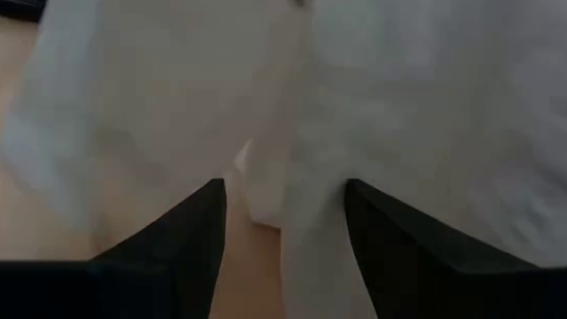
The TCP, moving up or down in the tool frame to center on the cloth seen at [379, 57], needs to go 4 cm up.
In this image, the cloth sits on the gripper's right.
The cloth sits 10 cm from the camera.
